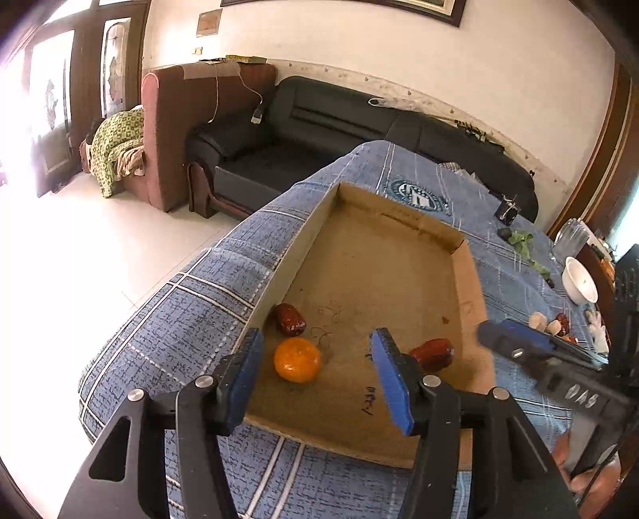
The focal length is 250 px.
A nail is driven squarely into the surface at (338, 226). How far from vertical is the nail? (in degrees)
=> 1
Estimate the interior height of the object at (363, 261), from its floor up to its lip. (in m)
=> 0.03
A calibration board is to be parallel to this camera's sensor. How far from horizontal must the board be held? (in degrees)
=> 47
